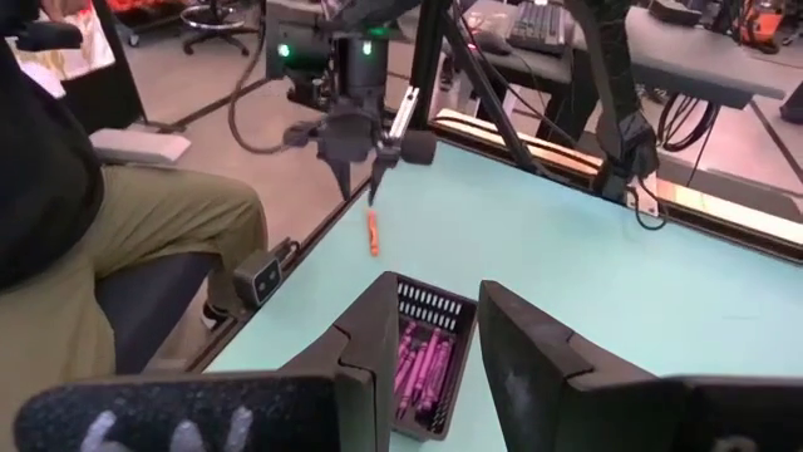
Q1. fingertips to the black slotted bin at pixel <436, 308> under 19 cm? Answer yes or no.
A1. no

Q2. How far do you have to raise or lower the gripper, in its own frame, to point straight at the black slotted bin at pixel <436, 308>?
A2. down by 18.8 cm

